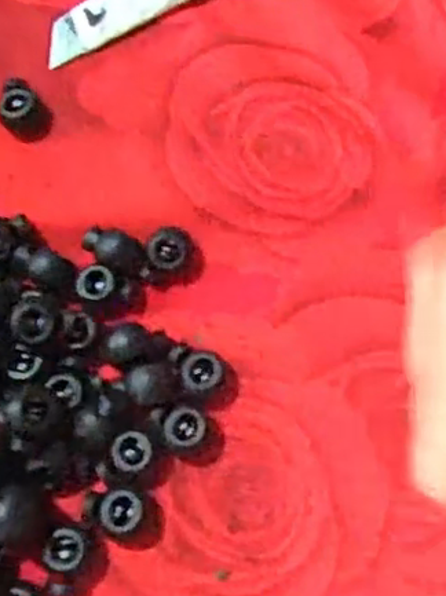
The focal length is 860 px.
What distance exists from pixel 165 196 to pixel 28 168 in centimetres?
4.9

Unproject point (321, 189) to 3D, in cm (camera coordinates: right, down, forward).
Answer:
(3.3, -3.6, 28.4)

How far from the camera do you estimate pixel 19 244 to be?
0.920 ft

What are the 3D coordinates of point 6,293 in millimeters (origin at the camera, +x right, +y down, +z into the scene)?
(-67, -2, 268)

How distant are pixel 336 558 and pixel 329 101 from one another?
146mm

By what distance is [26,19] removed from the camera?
31.4 cm

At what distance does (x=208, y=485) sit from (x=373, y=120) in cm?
13.1

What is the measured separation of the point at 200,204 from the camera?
0.288 meters

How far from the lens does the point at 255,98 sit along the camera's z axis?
293 mm

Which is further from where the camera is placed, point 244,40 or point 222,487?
point 244,40

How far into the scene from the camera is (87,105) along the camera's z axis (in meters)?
0.300

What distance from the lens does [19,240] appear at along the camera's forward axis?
28.0 centimetres

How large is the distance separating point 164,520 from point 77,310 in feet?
0.226

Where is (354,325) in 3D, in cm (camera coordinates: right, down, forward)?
(4.2, 0.9, 27.7)

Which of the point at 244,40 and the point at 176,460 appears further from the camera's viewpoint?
the point at 244,40

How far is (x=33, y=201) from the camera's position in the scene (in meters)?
0.293

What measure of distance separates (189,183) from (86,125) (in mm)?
43

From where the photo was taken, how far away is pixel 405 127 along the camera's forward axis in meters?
0.288

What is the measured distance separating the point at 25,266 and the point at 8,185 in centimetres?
3.4

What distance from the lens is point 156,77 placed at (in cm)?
30.1
